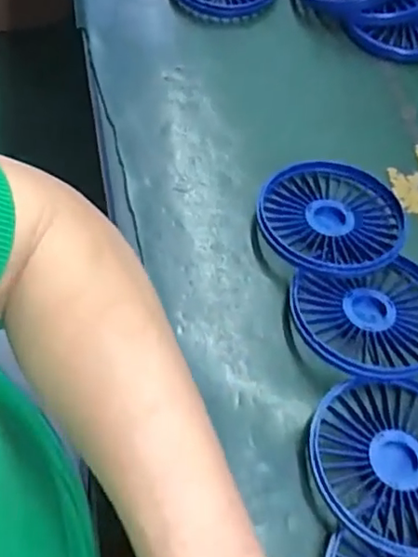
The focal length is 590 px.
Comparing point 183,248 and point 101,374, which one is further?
point 183,248

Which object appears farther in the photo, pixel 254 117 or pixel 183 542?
pixel 254 117

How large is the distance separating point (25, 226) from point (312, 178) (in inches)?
8.06

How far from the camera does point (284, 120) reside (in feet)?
1.350

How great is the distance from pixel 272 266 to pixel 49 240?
0.159 metres

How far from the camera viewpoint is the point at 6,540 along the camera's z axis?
269 mm

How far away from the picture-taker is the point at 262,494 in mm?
310

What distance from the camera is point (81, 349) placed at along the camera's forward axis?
25.4cm

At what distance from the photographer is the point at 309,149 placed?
39.5cm

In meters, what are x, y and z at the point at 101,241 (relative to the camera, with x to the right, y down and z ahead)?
(-0.053, -0.019, 0.285)

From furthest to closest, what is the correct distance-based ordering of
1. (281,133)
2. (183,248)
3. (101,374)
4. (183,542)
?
(281,133)
(183,248)
(101,374)
(183,542)

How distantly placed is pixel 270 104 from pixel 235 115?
2.6 cm

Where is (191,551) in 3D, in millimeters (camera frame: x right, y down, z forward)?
(-7, 103, 229)

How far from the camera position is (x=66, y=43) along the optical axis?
123.5cm

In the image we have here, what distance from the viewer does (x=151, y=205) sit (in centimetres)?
37.4

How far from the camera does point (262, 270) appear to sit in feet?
1.224

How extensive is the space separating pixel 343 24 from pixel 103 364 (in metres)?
0.338

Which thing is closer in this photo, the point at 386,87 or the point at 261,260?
the point at 261,260

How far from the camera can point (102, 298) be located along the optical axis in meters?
0.263

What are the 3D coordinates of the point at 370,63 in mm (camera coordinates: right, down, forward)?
(119, -161, 445)

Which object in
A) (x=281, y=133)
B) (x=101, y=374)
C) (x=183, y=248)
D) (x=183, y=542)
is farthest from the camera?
(x=281, y=133)

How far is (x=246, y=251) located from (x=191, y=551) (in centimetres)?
19.0

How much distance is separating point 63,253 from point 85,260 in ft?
0.035
